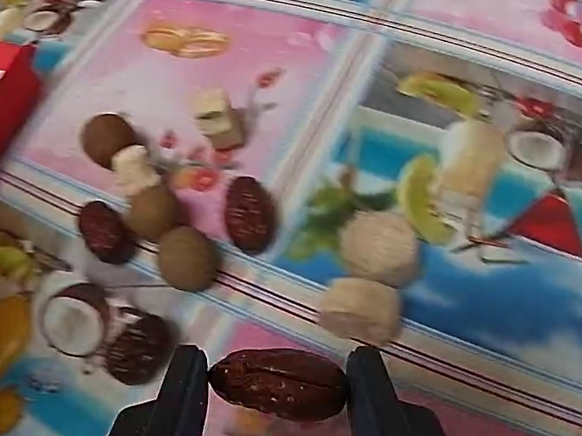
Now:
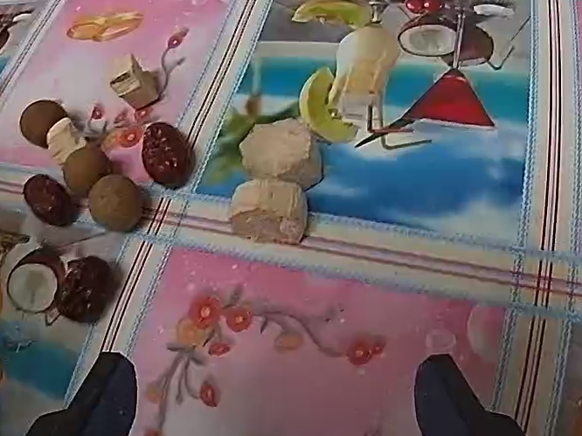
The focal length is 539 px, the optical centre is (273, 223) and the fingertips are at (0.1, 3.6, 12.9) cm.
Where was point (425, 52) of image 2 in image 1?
[531, 163]
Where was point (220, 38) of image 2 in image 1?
[318, 92]
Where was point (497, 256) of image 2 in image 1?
[570, 395]
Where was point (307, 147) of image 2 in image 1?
[411, 249]
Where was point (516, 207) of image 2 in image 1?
out of view
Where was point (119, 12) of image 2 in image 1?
[203, 29]
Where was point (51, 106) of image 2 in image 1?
[121, 124]
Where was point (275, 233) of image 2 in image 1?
[360, 334]
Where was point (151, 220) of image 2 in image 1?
[223, 285]
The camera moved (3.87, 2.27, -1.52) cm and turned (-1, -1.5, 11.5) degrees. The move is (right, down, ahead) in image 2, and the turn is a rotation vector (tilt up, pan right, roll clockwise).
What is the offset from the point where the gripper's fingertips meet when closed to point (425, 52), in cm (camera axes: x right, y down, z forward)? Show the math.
In image 1: (531, 163)
Lens distortion: too large to triangulate
Depth by eye ~ 21.2 cm
Right of the camera ~ 6.4 cm
Down from the camera ~ -7.2 cm
Offset = (right, down, depth) - fingertips = (6.4, -7.2, 21.2) - (0.1, 3.6, 12.9) = (6.3, -10.8, 8.3) cm
Between the fingers? no
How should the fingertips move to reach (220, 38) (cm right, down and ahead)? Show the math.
In image 1: (318, 92)
Lens distortion: small
Without the rotation = (318, 92) rotated by (1, 1.5, -11.5) degrees = (304, 74)
Disparity in x = 304 - 220 = 84 px
Pixels from centre = 304 - 273 = 31 px
Depth = (focal length * move right - pixels from centre * move ahead) / disparity = (539 * 3.87 - 31 * (-1.52)) / 84 = (2085.93 - (-47.12)) / 84 = 2133.05 / 84 = 25.4 cm
Right of the camera ~ -2.6 cm
Down from the camera ~ -9.1 cm
Offset = (right, down, depth) - fingertips = (-2.6, -9.1, 25.4) - (0.1, 3.6, 12.9) = (-2.7, -12.7, 12.5) cm
Between the fingers? no
